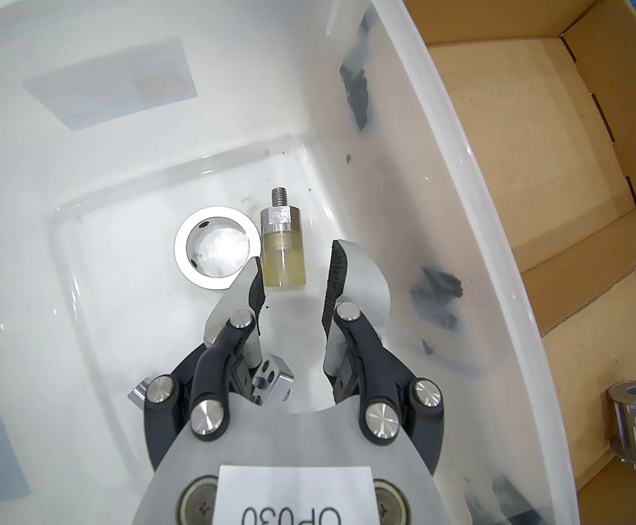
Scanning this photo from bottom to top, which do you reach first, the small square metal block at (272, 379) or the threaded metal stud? the small square metal block
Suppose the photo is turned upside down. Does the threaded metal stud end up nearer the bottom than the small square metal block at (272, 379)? yes
